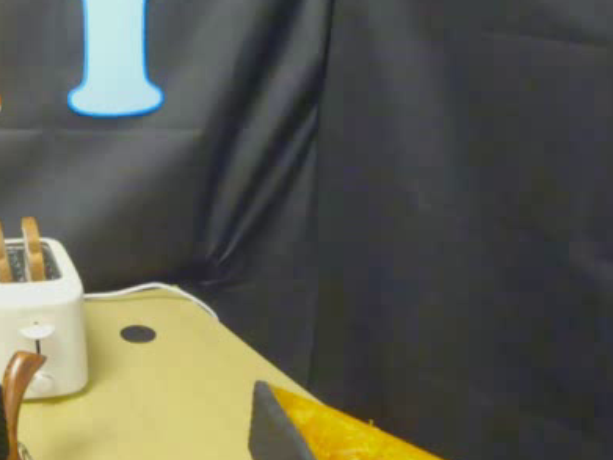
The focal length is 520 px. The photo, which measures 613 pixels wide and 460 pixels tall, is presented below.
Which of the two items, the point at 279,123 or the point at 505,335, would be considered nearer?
the point at 505,335

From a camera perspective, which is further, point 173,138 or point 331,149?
point 331,149

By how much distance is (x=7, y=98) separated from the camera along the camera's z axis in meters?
0.69

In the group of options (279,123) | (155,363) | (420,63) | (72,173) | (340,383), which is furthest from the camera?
(340,383)

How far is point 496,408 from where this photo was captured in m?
0.86

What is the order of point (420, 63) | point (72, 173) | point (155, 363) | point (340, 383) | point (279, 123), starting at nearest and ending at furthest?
point (155, 363)
point (72, 173)
point (420, 63)
point (279, 123)
point (340, 383)

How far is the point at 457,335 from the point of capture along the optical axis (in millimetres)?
915

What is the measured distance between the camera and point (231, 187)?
0.96m

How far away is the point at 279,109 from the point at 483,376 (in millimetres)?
704

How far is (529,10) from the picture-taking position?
28.85 inches

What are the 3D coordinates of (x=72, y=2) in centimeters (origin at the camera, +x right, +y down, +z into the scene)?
(-38.0, -45.0, 72.0)

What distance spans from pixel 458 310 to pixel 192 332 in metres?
0.49

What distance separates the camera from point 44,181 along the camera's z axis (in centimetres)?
77.1

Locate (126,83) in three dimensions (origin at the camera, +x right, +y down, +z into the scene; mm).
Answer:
(-306, -291, 807)

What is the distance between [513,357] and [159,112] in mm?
820

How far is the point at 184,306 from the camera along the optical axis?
85.3 centimetres

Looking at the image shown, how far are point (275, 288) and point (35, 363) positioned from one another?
0.75 metres

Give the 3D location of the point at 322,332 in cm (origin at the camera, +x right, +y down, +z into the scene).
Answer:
(4.4, 25.8, 112.4)

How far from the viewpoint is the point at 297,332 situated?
1.13 meters

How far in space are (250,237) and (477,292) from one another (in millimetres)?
472

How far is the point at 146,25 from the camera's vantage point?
2.638 ft

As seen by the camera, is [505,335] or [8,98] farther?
[505,335]

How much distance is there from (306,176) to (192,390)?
0.60m
